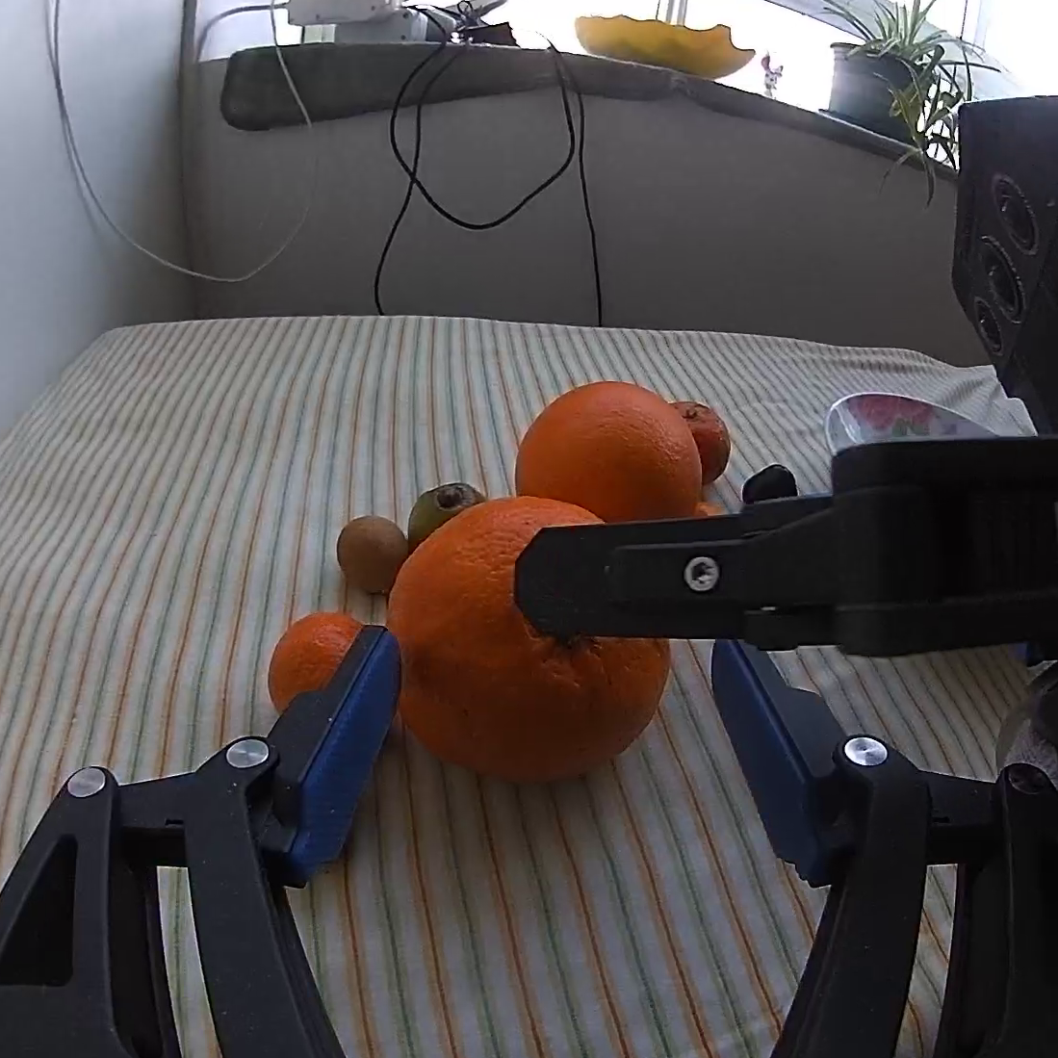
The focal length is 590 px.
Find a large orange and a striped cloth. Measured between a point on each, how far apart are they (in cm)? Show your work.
Large orange: at (507, 700), depth ≈ 11.7 cm
Striped cloth: at (614, 930), depth ≈ 11.3 cm
Gap across the image ≈ 6.7 cm
Depth gap = 11.7 - 11.3 = 0.4 cm
Straight-line distance = √(gap across the image² + depth gap²) = √(6.7² + 0.4²) = 6.7 cm
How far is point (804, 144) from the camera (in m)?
0.512
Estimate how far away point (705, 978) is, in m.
0.103
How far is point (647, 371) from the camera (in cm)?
34.8
